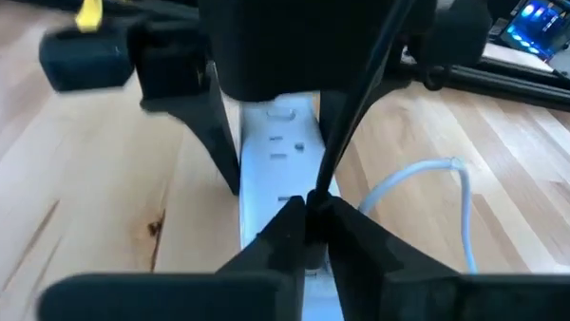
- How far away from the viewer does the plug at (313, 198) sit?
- 10.5 cm.
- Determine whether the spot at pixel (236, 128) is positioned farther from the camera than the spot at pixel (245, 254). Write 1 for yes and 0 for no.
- 1
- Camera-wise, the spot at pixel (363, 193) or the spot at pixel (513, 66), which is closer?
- The spot at pixel (363, 193).
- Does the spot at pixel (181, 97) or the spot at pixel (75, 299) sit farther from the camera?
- The spot at pixel (181, 97).
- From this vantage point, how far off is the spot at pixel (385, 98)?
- 31.3 cm.
